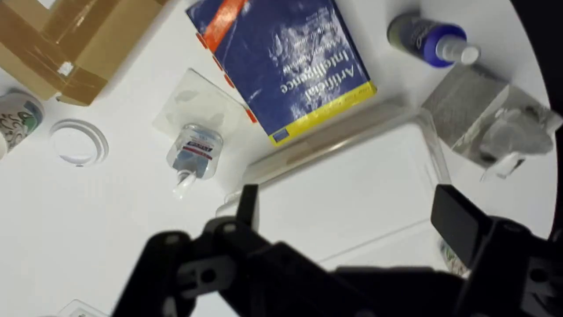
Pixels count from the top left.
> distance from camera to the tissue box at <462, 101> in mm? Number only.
496
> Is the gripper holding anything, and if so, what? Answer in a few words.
It isn't holding anything.
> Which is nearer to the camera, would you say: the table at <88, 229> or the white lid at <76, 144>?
white lid
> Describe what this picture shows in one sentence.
A black robot gripper is open above a white table with an Artificial Intelligence textbook, a clear plastic container, a cardboard box, a few bottles and other small items on it.
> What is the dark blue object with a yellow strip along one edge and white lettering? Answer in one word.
Book
